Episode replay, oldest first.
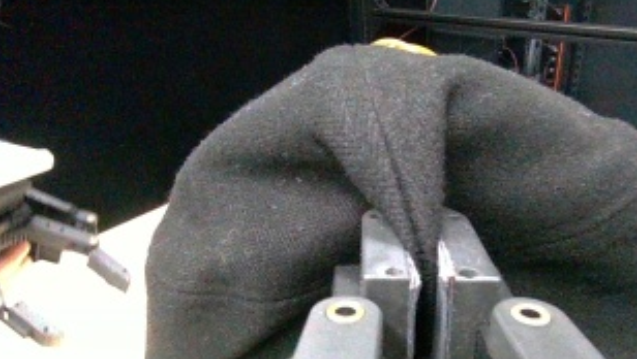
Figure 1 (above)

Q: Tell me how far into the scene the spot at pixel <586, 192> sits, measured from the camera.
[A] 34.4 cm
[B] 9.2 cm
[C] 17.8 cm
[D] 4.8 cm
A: B
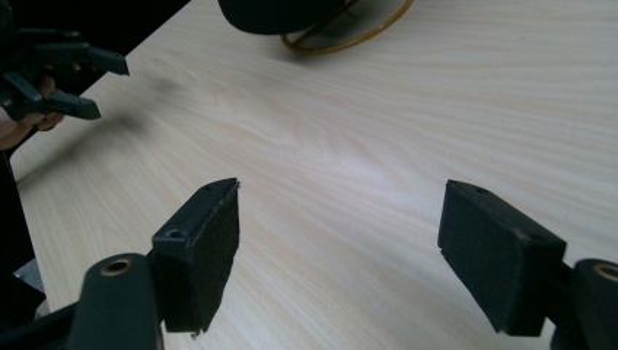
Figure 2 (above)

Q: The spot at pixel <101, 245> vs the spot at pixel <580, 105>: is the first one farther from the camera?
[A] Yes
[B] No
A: A
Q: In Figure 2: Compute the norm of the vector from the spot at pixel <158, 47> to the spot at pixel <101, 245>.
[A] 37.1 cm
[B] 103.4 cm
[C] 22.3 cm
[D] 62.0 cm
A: A
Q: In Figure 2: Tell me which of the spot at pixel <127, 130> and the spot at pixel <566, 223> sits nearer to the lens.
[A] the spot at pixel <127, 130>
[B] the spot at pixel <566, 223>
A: B
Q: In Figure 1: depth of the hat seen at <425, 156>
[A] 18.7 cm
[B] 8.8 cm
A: B
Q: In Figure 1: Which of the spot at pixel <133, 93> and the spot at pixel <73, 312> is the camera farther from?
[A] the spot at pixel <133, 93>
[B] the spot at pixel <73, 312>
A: A
